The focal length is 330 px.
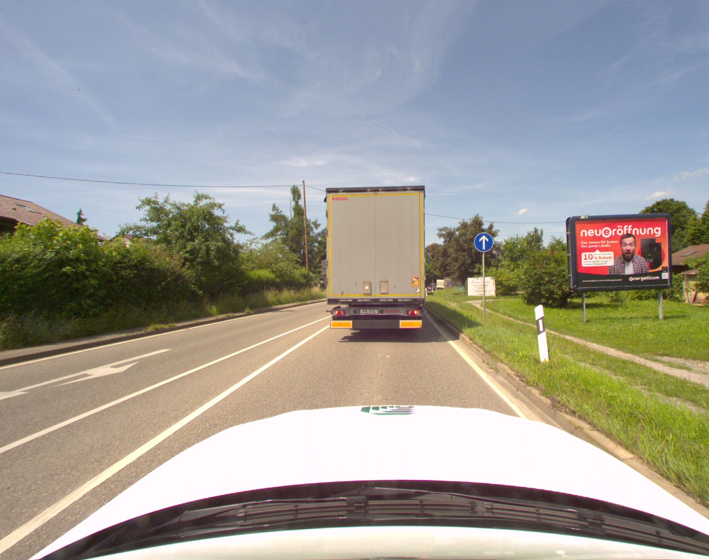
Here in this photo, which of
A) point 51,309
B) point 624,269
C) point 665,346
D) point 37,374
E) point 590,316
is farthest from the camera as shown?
point 590,316

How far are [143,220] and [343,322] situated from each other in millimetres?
13296

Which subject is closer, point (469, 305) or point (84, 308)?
point (84, 308)

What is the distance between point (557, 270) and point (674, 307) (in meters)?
5.45

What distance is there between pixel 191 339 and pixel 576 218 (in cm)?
1368

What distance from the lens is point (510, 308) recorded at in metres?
18.3

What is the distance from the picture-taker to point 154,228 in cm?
1755

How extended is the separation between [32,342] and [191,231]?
9632 mm

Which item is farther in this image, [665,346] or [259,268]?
[259,268]

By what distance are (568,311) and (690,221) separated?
40508 mm

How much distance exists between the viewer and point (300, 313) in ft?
56.4

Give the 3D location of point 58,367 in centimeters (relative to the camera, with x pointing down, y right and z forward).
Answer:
(165, -561, 677)

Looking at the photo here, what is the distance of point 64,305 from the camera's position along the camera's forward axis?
10413 millimetres

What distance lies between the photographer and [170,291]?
1431cm

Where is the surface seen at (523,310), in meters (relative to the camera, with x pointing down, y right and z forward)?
(1.61, 9.15, 16.83)

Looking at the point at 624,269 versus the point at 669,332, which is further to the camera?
the point at 624,269

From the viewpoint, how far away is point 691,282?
17.8 metres

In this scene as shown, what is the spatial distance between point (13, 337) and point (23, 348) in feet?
1.03

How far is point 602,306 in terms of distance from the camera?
53.8 ft

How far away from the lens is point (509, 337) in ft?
23.7

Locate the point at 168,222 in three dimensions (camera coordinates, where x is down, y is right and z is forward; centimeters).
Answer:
(-281, -918, 1723)

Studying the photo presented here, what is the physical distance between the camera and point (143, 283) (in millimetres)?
13079

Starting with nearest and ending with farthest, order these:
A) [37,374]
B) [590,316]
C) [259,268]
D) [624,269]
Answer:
[37,374] < [624,269] < [590,316] < [259,268]
